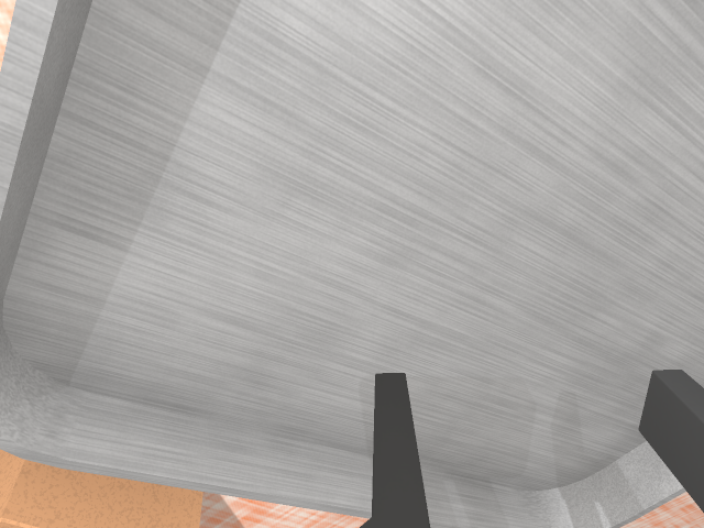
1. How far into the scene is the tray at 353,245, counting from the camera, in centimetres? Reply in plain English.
The camera is separated from the tray at 353,245 by 16.3 cm.
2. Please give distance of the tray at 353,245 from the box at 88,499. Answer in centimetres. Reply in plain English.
In the real scene, the tray at 353,245 and the box at 88,499 are separated by 14.4 cm, point to point.
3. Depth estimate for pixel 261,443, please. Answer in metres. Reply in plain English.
The camera is separated from pixel 261,443 by 0.217 m.
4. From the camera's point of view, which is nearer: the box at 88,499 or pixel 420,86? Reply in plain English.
The box at 88,499 and pixel 420,86 differ in depth, and the closer of them is pixel 420,86.
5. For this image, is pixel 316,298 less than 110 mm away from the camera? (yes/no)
no
